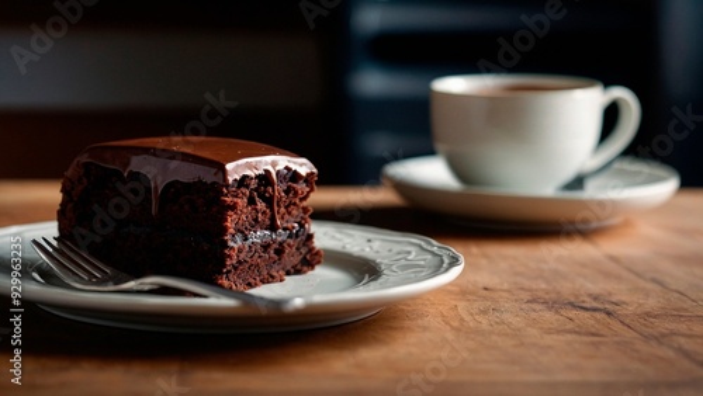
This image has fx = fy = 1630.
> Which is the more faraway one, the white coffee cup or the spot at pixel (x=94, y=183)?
the white coffee cup
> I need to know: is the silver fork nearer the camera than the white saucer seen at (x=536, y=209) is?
yes
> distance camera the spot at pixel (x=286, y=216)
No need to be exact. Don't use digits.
seventy-one centimetres
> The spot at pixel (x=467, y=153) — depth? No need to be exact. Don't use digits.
eighty-eight centimetres
